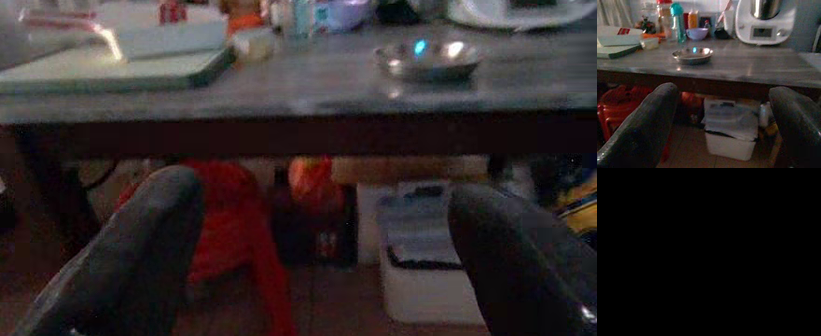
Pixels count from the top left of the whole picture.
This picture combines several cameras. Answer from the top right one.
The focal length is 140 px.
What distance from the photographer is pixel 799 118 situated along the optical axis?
66 millimetres

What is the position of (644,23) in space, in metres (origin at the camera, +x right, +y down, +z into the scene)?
(-0.432, -0.392, 0.955)

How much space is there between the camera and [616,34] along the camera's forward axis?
69.3 centimetres

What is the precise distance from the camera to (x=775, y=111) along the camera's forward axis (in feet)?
0.301

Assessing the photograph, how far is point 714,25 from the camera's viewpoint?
97.6cm

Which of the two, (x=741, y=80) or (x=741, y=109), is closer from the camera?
(x=741, y=80)

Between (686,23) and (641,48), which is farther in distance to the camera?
(686,23)

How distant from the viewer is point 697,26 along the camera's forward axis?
3.238 ft

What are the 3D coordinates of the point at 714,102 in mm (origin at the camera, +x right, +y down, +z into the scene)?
(40, 143, 1005)

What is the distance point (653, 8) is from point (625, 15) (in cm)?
26.7

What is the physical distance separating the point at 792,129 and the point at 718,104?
0.938 meters

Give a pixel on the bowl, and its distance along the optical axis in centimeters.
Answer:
[692, 55], 55.3 centimeters

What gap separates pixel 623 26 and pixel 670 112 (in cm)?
134.0

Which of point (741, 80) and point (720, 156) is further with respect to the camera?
point (720, 156)

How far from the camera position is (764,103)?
969 millimetres

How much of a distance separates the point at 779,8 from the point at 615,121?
102.0 cm

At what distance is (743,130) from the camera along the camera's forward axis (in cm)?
81.5

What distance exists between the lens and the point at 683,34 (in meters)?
0.823
